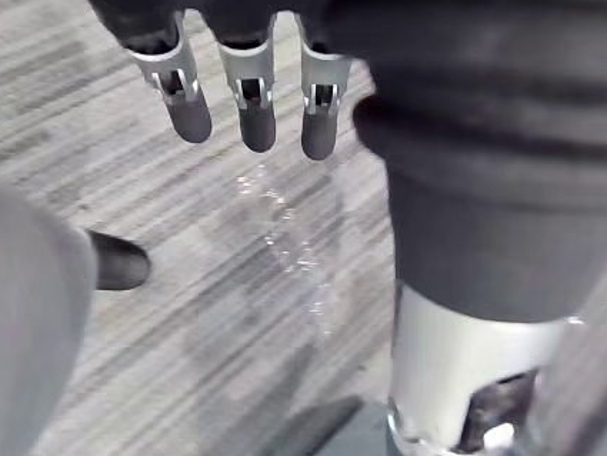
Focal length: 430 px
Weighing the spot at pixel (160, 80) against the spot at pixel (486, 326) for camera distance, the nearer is the spot at pixel (486, 326).
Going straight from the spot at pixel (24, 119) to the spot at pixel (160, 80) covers 46 cm.
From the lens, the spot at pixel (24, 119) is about 49 cm away.
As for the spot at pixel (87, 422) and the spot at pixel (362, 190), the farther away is the spot at pixel (362, 190).
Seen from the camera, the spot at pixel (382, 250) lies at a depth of 70 cm.
